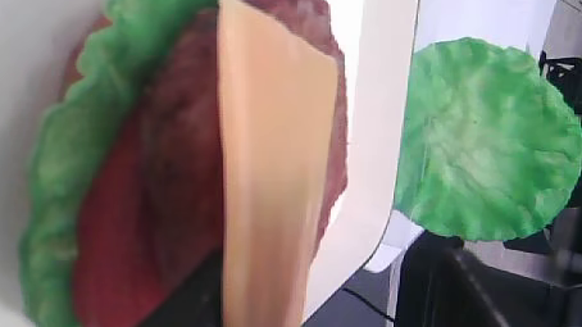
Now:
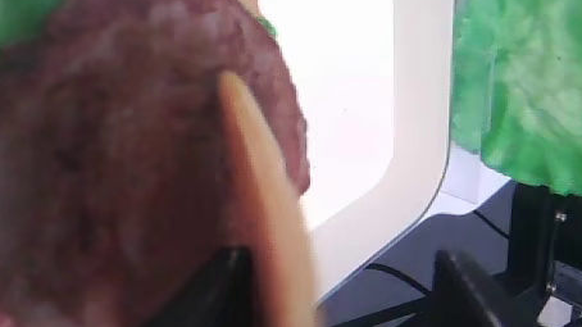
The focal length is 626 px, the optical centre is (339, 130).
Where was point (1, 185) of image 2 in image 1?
[208, 119]
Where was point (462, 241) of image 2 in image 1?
[351, 316]
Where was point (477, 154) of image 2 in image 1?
[400, 209]
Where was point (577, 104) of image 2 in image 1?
[488, 161]
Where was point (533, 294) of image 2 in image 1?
out of view
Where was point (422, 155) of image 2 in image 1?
[371, 200]
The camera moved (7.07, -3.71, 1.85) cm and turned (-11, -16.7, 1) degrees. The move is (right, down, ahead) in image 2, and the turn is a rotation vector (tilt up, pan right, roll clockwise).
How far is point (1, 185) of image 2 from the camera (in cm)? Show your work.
Match in image 1: (208, 119)
Lens distortion: small
With the camera's turn undone = (208, 119) rotated by (11, 16.7, -1) degrees = (391, -2)
Parallax in x = 391 − 1 = 390 px
Pixels from centre = 391 − 339 = 52 px
Depth = (focal length × move right − pixels from centre × move ahead) ÷ parallax = (626 × 7.07 − 52 × 1.85) ÷ 390 = (4425.82 − 96.2) ÷ 390 = 4329.62 ÷ 390 = 11.1 cm
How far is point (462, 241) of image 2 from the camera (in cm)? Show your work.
Match in image 1: (351, 316)
Lens distortion: small
With the camera's turn undone = (351, 316) rotated by (11, 16.7, -1) degrees = (539, 194)
Parallax in x = 539 − 462 = 77 px
Pixels from centre = 539 − 339 = 200 px
Depth = (focal length × move right − pixels from centre × move ahead) ÷ parallax = (626 × 7.07 − 200 × 1.85) ÷ 77 = (4425.82 − 370) ÷ 77 = 4055.82 ÷ 77 = 52.7 cm
